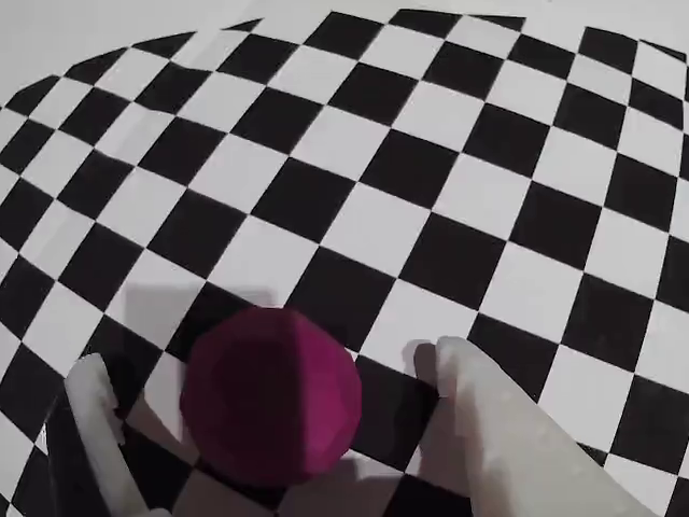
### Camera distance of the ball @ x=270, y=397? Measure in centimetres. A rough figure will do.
9 cm

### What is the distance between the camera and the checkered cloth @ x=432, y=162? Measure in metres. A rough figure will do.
0.15 m

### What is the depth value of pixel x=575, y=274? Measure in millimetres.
135 mm

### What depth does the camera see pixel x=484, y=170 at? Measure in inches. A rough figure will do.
6 in

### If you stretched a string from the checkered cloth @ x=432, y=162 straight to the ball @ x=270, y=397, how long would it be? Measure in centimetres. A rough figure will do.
8 cm

